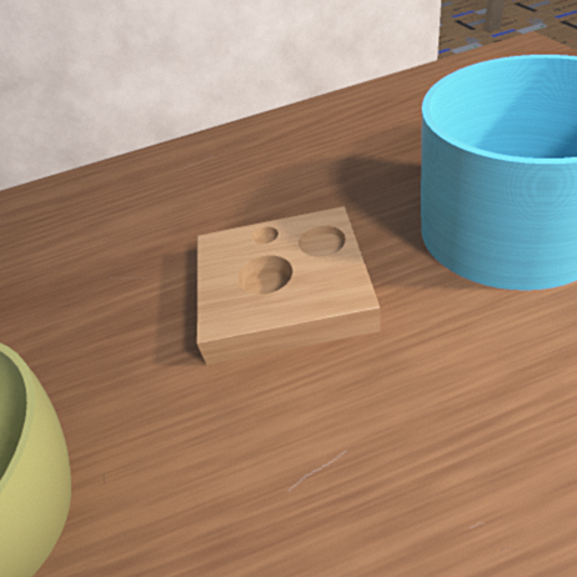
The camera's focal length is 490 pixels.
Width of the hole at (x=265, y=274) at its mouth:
3.8 centimetres
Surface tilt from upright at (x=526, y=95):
2°
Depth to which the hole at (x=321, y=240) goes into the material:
0.8 centimetres
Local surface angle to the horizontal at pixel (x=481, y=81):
89°
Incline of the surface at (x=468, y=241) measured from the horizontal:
88°
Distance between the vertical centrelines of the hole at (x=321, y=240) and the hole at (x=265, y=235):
4.4 centimetres
